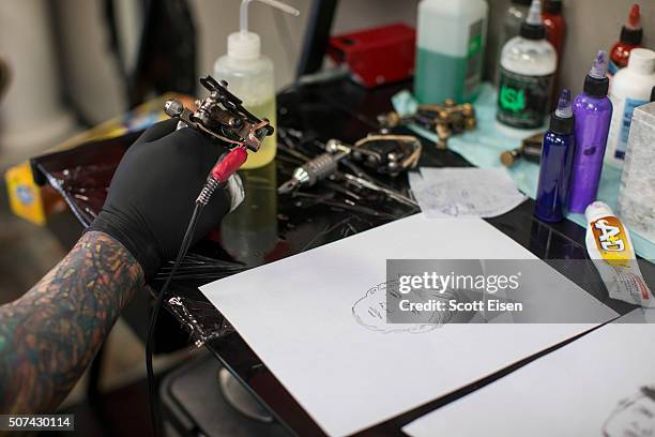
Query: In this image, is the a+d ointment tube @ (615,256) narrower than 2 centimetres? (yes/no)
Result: No.
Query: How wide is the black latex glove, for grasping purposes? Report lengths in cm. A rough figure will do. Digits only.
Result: 9
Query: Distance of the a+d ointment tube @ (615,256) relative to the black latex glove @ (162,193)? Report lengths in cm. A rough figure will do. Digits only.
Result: 37
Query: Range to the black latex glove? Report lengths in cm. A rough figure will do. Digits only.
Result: 98
